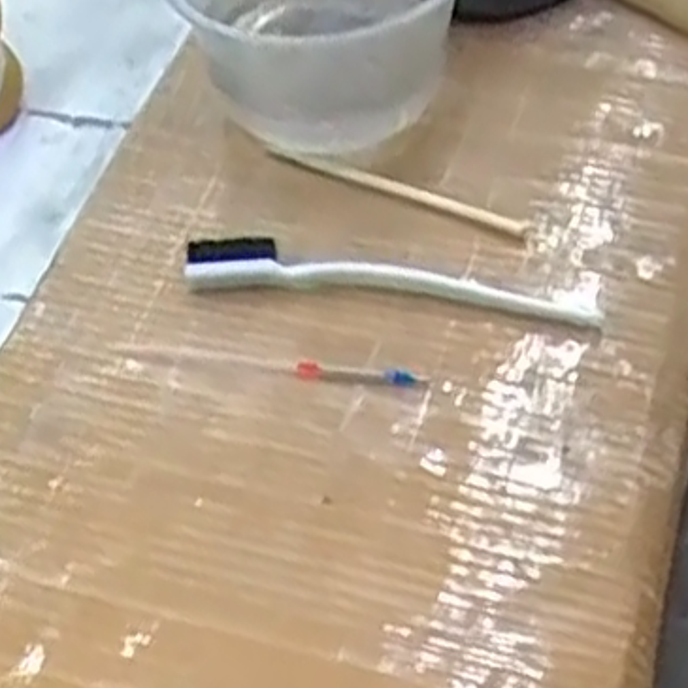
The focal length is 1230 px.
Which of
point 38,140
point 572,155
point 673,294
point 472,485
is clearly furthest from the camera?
point 38,140

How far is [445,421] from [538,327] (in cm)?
6.1

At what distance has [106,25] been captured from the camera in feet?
2.34

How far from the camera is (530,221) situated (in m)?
0.53

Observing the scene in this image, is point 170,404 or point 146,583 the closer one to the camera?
point 146,583

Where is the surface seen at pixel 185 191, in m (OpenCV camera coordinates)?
(-0.072, -0.069, 0.560)

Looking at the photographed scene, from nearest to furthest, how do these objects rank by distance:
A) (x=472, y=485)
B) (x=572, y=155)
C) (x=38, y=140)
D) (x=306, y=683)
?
1. (x=306, y=683)
2. (x=472, y=485)
3. (x=572, y=155)
4. (x=38, y=140)

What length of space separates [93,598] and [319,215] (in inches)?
8.12

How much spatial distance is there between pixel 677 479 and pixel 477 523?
79 millimetres

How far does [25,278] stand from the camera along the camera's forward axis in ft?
1.89

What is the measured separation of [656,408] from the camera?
0.47 m

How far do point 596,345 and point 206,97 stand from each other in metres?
0.23

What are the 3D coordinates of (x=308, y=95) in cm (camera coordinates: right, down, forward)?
(-1.6, -10.9, 54.7)

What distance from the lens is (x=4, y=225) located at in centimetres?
59.8

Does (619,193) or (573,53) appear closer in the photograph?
(619,193)

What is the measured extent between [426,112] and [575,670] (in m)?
0.28

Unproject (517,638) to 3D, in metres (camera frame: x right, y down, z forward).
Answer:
(0.058, 0.099, 0.411)

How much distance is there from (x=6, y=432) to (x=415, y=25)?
0.24 metres

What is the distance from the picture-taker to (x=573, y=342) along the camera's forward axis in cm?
48.5

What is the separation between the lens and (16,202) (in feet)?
1.99

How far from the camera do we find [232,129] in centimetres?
57.4

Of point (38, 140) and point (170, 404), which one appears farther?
point (38, 140)

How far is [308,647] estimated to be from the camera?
0.41 m
